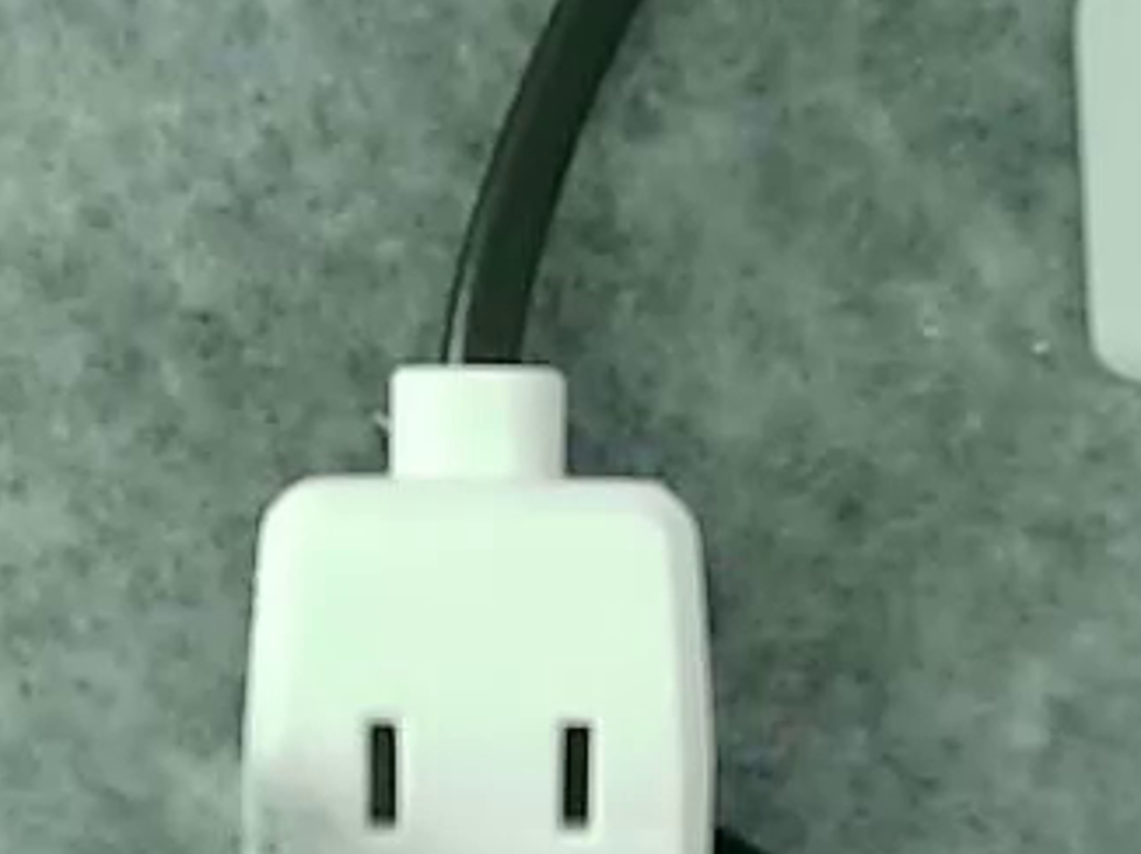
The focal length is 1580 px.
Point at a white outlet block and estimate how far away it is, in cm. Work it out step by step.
Pixel: (481, 666)
Opposite edges: (246, 806), (708, 806)
Size in pixels = 708 − 246 = 462 px
True size ≈ 2.9 cm
Distance = focal length × true size / size in pixels = 1580 × 2.9 / 462 = 9.9 cm
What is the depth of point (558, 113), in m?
0.107
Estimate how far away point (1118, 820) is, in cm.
13.3
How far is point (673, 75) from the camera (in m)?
0.114
